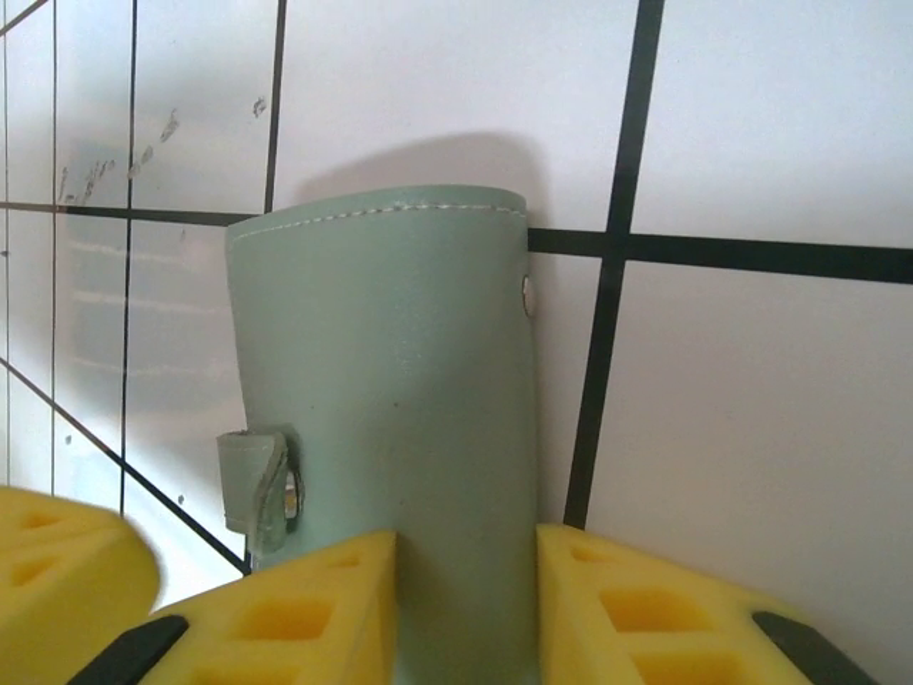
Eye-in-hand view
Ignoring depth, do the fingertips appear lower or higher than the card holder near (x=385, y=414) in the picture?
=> Lower.
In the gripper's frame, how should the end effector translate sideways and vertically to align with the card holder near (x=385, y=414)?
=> 1.3 centimeters left, 2.4 centimeters up.
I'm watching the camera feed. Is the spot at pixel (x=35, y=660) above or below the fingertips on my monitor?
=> Below.
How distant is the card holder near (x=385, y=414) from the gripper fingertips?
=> 2.8 centimeters.
